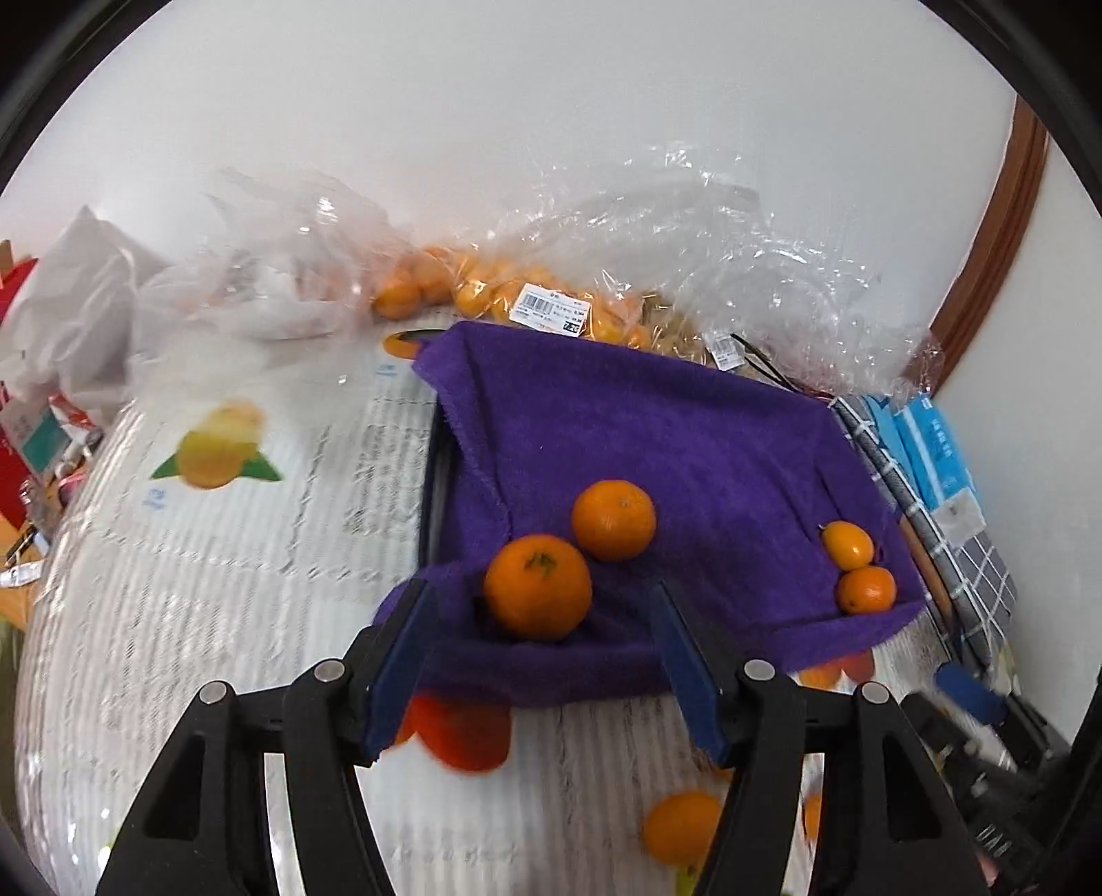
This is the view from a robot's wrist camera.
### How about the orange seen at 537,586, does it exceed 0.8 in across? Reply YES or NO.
YES

